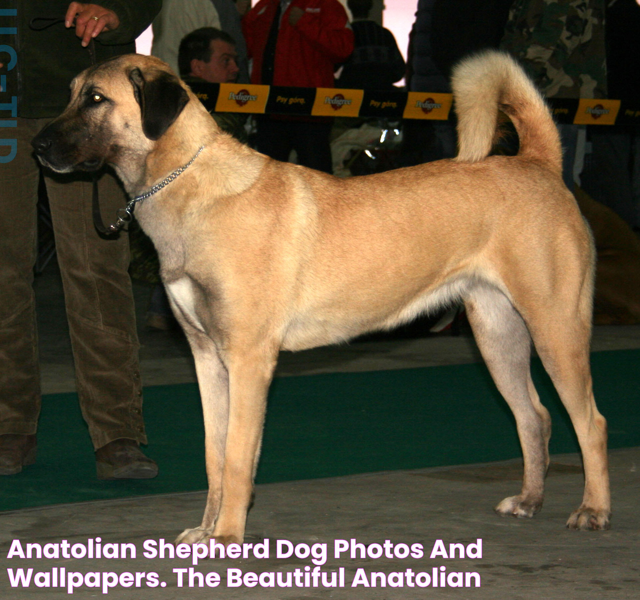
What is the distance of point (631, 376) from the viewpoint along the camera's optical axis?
5934 mm

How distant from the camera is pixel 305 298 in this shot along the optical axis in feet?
11.0

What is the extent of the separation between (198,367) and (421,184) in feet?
3.35

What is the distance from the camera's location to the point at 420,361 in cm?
638

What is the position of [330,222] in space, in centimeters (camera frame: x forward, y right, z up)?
(341, 4, 26)

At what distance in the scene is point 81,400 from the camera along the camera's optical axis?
415 cm

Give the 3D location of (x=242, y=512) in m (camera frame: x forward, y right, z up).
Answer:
(3.20, -0.25, -0.68)

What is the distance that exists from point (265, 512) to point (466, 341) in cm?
370

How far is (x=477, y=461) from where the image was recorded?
4270 millimetres

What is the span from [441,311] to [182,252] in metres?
3.98

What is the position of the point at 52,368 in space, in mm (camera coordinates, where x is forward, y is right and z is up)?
(6172, -1652, -420)

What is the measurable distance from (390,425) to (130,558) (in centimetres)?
203

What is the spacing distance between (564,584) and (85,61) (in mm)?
2680

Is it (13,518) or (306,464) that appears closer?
(13,518)

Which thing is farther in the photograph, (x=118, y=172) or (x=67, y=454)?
(x=67, y=454)

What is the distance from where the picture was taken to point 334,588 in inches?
112

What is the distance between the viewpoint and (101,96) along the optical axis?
10.7 feet

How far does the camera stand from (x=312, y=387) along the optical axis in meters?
5.64

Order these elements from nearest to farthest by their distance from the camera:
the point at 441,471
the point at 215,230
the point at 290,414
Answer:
the point at 215,230, the point at 441,471, the point at 290,414

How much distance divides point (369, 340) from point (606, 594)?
14.2 feet

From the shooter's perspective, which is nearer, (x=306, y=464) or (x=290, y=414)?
(x=306, y=464)

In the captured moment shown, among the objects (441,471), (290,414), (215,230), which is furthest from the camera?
(290,414)

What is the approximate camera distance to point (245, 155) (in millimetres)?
3361
